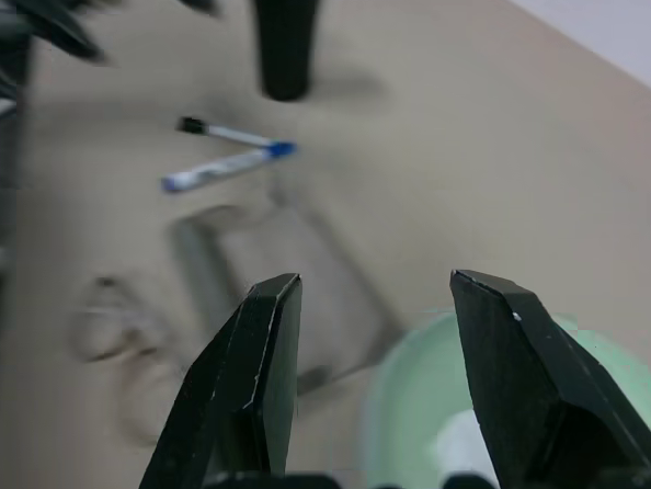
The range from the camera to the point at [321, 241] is 33.8 centimeters.
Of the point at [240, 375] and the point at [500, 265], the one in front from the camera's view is the point at [240, 375].
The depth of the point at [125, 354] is 25.9 centimeters.
